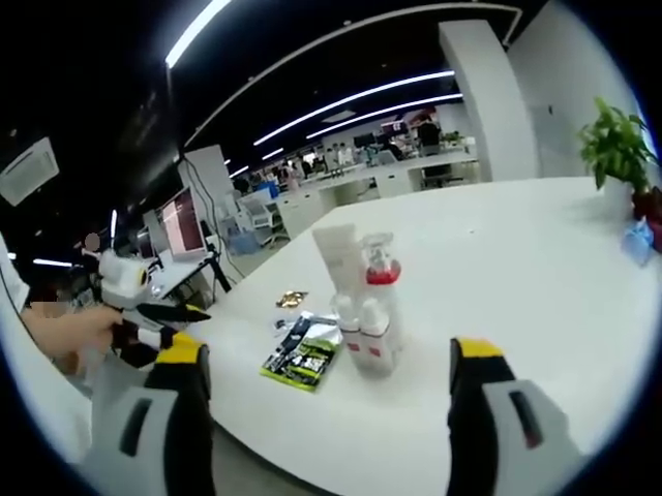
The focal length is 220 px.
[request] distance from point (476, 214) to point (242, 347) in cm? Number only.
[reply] 74.7
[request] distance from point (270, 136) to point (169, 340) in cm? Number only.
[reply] 565.1
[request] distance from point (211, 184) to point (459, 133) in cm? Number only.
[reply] 581.0
